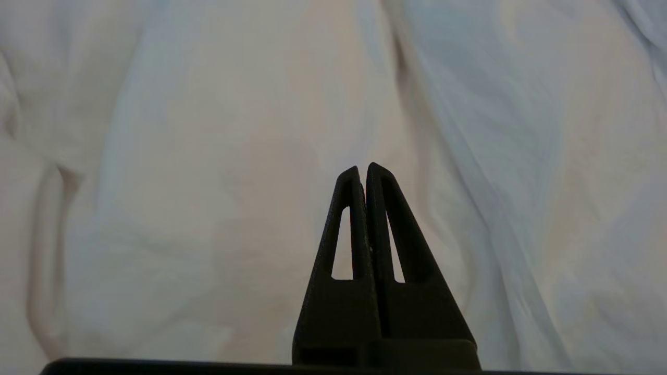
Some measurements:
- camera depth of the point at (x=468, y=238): 27.3 cm
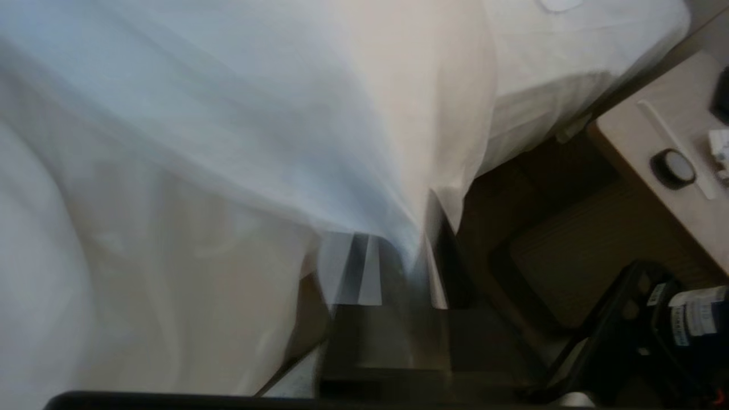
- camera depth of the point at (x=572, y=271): 72.7 cm
